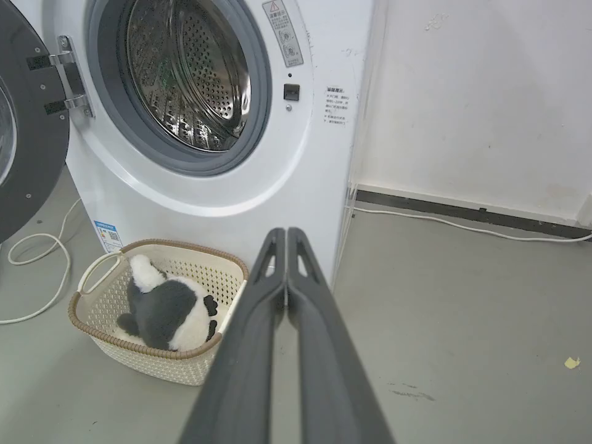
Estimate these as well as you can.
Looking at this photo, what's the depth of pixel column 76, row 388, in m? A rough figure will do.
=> Depth: 0.53 meters.
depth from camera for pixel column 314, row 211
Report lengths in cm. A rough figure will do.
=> It's about 50 centimeters away.
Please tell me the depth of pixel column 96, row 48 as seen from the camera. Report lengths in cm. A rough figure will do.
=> Somewhere near 47 centimeters.
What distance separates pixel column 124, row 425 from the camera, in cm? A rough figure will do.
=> 49 centimeters, roughly.
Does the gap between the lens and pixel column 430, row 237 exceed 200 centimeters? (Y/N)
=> N
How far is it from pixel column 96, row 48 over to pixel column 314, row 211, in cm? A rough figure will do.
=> I'd say 45 centimeters.
